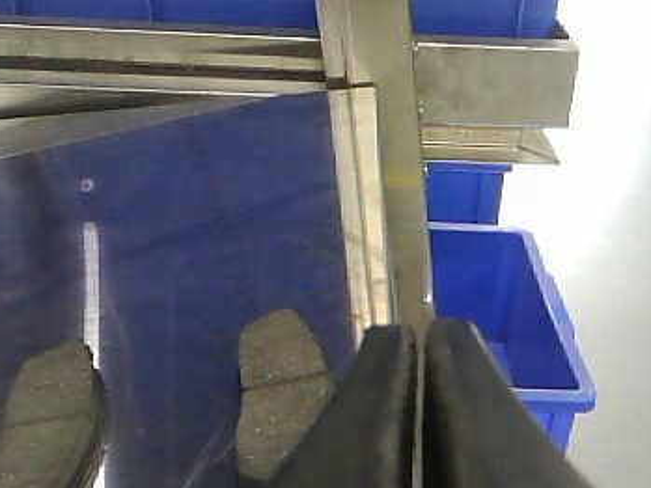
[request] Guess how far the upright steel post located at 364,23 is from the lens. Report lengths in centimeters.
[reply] approximately 60.5 centimeters
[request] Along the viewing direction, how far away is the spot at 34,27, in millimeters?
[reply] approximately 666 millimeters
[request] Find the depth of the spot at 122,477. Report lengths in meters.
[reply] approximately 0.322 meters
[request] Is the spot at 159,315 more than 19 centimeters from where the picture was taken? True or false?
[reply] true
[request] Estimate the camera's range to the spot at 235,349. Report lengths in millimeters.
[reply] approximately 376 millimeters
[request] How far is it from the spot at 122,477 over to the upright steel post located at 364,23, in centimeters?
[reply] approximately 37.2 centimeters
